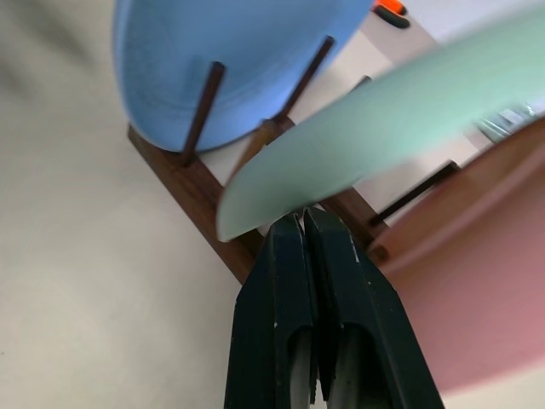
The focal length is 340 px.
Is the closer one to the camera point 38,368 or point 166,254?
point 38,368

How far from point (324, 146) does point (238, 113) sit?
0.601 ft

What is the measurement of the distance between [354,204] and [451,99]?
7.34 inches

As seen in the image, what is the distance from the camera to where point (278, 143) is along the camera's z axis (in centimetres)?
8.9

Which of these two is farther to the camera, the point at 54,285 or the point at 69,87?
the point at 69,87

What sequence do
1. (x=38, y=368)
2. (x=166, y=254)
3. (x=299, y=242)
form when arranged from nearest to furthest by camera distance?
1. (x=299, y=242)
2. (x=38, y=368)
3. (x=166, y=254)

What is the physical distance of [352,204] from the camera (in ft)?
0.847

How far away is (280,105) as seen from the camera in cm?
26.4

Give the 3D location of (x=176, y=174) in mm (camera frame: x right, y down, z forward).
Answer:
(-57, -19, 212)

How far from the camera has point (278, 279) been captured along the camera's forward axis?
0.065m

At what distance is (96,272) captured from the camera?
181 mm

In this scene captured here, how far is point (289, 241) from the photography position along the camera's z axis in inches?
2.92

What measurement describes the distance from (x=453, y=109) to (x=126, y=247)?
0.179m

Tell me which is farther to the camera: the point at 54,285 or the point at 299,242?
the point at 54,285

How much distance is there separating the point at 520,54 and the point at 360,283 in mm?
60

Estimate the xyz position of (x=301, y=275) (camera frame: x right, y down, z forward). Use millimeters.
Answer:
(7, 14, 66)

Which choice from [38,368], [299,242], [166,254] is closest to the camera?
[299,242]

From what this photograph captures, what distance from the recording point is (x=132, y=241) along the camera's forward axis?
19.9 centimetres

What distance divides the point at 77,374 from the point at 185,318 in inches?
2.21

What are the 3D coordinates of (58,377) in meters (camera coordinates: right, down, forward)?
(-0.096, 0.080, 0.153)

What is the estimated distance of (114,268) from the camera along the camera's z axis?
0.186 metres

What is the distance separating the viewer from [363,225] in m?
0.250

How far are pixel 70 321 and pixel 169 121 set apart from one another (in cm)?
12.1
